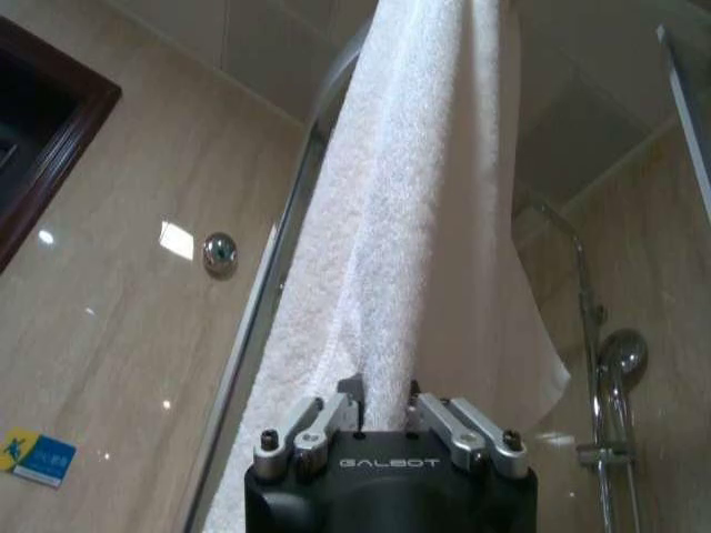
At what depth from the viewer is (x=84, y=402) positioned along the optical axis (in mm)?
1013

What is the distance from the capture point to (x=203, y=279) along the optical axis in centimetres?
123.7

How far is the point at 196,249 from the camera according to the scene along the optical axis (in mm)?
1260

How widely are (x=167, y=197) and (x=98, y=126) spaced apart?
30.6 centimetres

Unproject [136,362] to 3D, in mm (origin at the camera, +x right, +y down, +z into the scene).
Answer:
(-686, 204, 1089)

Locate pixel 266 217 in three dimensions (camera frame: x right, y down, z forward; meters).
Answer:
(-0.359, -0.159, 1.359)

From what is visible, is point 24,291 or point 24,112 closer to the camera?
point 24,291

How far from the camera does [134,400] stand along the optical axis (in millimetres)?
1059

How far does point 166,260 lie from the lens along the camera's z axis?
1213mm

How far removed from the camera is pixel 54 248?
1.112 metres

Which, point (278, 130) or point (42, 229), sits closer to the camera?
point (42, 229)

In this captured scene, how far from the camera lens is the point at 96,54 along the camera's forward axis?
1.359m

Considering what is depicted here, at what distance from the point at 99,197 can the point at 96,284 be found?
244mm

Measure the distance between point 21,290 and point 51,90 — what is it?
0.595 meters

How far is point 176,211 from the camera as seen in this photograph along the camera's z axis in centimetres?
127.7

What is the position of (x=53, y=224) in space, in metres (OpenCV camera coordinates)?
(-0.976, -0.115, 1.132)

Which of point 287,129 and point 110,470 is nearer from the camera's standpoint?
point 110,470

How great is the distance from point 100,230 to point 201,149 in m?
0.409

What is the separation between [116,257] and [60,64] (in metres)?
0.614

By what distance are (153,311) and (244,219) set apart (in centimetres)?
38.7

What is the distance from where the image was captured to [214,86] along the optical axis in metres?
1.488
